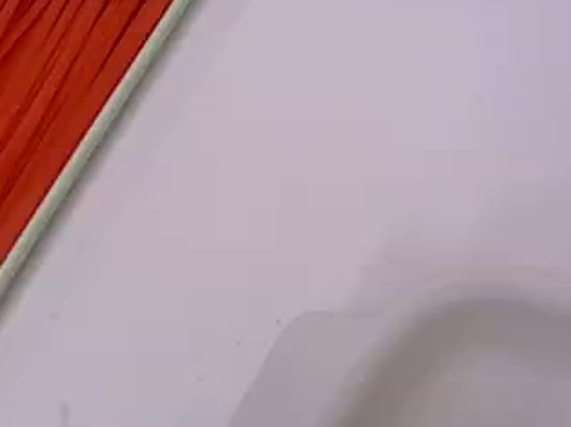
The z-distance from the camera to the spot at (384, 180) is 0.286 meters.
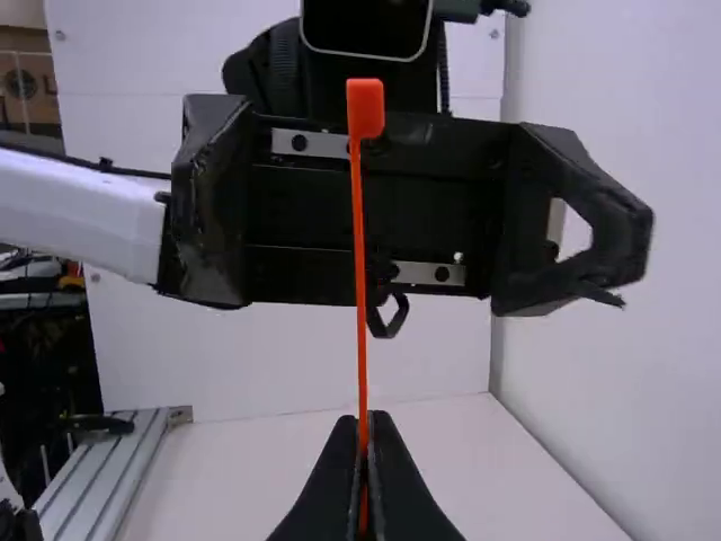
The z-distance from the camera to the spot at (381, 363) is 0.899 meters.
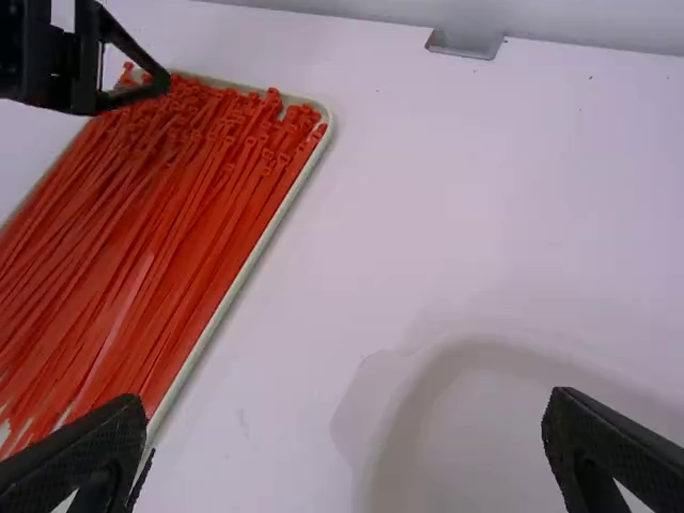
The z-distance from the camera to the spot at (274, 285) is 0.313 meters.
